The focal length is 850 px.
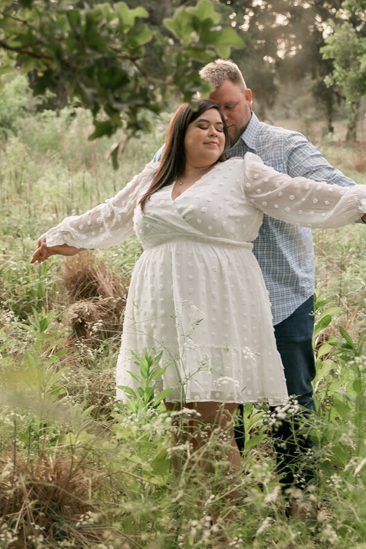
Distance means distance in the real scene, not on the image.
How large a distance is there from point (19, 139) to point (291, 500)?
40.7ft

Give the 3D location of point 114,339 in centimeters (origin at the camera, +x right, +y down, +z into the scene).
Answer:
(-43, 40, 554)

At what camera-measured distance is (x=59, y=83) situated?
196cm

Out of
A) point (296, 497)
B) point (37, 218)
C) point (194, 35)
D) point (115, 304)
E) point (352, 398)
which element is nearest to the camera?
point (194, 35)

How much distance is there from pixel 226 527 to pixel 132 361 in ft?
3.81

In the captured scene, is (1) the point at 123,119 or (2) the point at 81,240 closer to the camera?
(1) the point at 123,119

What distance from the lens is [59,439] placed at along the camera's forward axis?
3.52m

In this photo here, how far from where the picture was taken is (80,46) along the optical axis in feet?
6.26

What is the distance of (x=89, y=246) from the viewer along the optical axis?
4347mm

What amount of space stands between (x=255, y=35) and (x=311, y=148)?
116 ft

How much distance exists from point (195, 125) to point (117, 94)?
1977 millimetres

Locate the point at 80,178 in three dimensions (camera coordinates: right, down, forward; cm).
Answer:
(-122, -114, 1006)

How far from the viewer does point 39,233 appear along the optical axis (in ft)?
24.7

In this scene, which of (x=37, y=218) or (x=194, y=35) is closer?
(x=194, y=35)

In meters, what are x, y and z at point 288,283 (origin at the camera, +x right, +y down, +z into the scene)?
(0.50, 0.04, 4.04)

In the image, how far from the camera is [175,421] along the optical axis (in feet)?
12.6

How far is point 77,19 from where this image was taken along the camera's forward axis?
6.31 ft

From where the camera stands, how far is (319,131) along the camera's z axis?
28474mm

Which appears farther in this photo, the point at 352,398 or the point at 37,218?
the point at 37,218

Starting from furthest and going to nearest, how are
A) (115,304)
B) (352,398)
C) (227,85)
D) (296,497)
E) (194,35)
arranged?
1. (115,304)
2. (227,85)
3. (352,398)
4. (296,497)
5. (194,35)

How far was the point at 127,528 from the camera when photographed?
3.03m

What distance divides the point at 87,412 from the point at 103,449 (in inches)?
21.2

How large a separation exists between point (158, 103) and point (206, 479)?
1.60 metres
